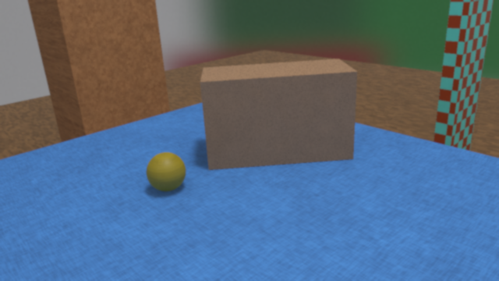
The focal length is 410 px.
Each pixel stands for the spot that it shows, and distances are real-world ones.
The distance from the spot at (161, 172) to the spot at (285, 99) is 0.21 m.
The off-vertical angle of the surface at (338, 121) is 0°.
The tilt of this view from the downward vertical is 68°.
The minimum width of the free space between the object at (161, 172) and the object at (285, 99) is 0.05 m.
